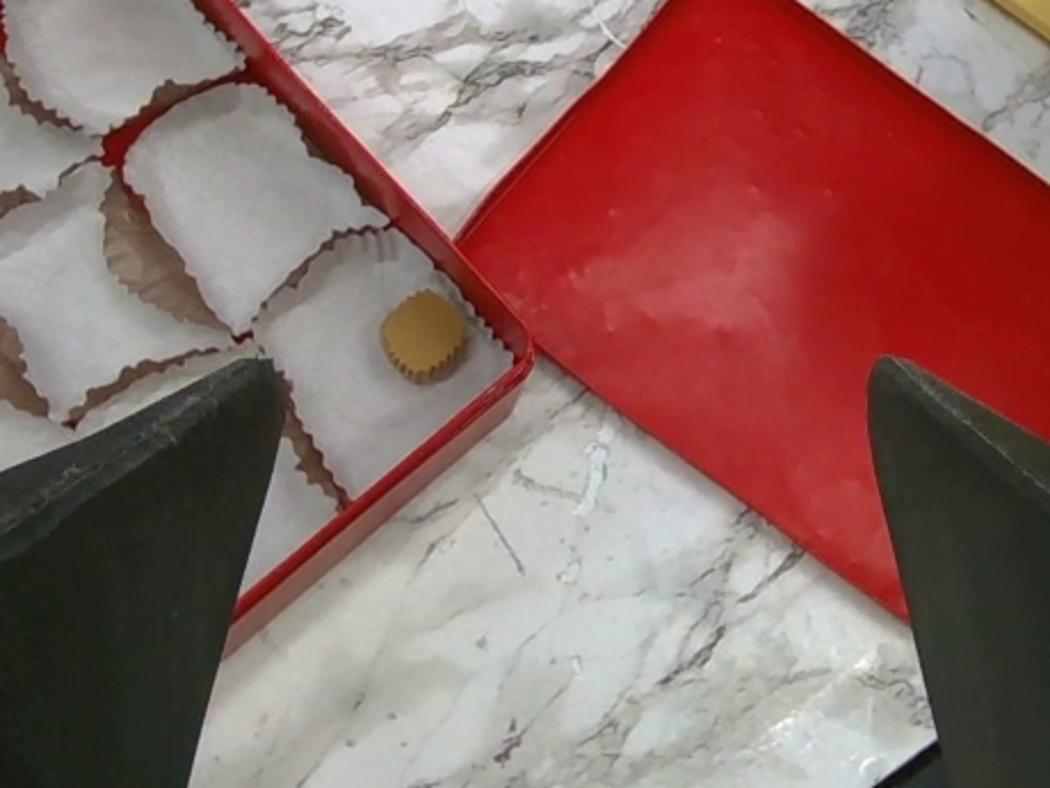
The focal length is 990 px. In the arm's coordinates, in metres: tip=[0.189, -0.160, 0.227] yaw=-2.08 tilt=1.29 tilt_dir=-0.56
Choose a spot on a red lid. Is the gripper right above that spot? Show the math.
Red lid: at (761, 229)
Spot straight below the gripper: (484, 552)
Offset right in the image: about 0.107 m
Offset up in the image: about 0.131 m
Image right, in the arm's axes = (cos(yaw), sin(yaw)) = (cos(-2.08), sin(-2.08)) = (-0.487, -0.873)
Image up, in the arm's axes = (-sin(yaw), cos(yaw)) = (0.873, -0.487)
Move = offset right * image right + offset up * image up = 0.107 * (-0.487, -0.873) + 0.131 * (0.873, -0.487) = (0.062, -0.157) m
New position = tip + move = (0.189, -0.160) + (0.062, -0.157) = (0.251, -0.317) m
Length of the move = sqrt(0.062^2 + (-0.157)^2) = 0.169 m
Lined up (within 0.02 m)? 0.169 >= 0.02, so no
